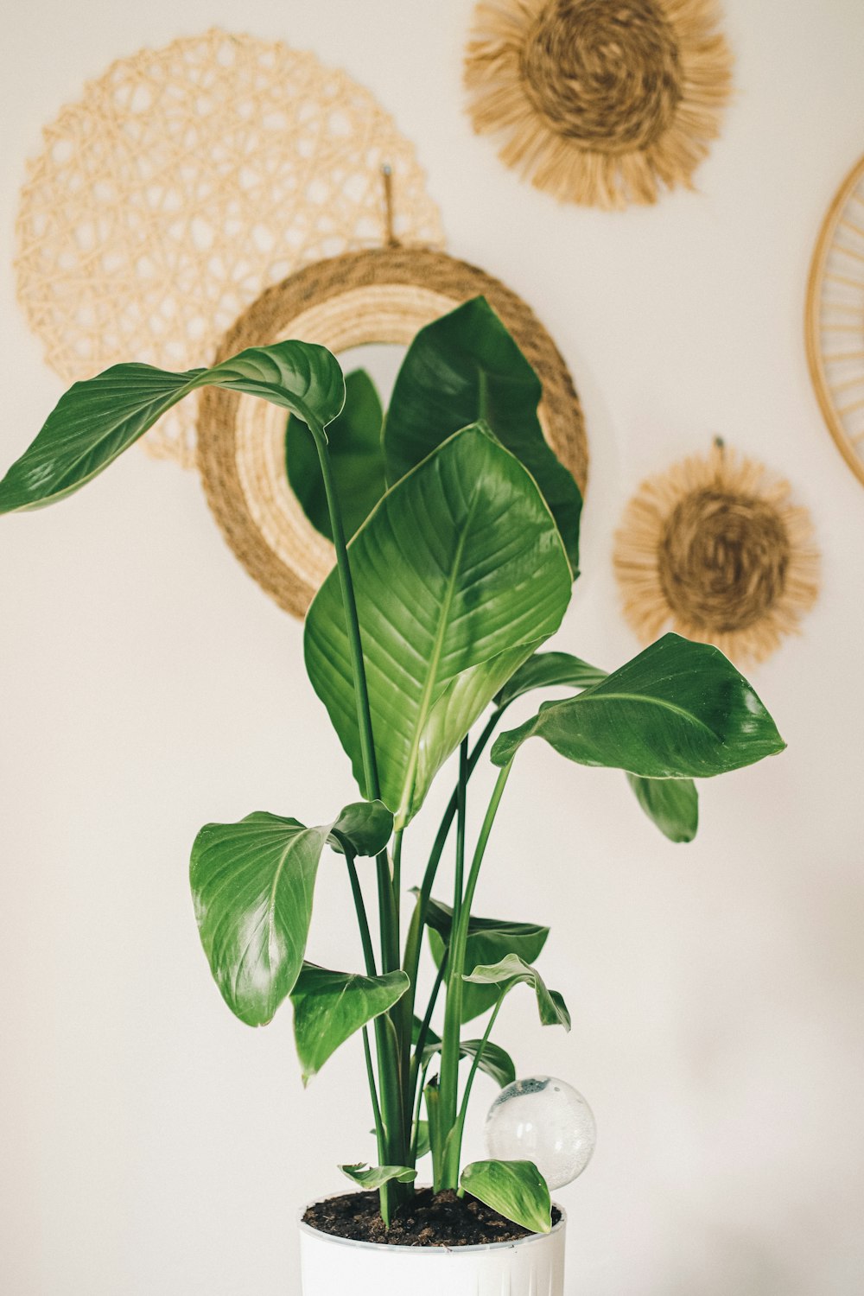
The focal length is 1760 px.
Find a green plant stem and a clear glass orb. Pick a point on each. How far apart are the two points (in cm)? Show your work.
Green plant stem: pixel (456, 987), depth ≈ 130.7 cm
Clear glass orb: pixel (542, 1127), depth ≈ 132.5 cm
Gap across the image ≈ 12.7 cm
Depth gap = 132.5 − 130.7 = 1.8 cm
Straight-line distance = √(gap across the image² + depth gap²) = √(12.7² + 1.8²) = 12.8 cm
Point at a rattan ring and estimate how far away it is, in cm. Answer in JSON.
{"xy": [345, 324], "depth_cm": 166.1}
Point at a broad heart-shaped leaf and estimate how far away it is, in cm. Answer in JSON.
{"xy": [438, 608], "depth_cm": 123.5}
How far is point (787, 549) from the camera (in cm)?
176.6
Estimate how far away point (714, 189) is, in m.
1.788
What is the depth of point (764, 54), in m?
1.799
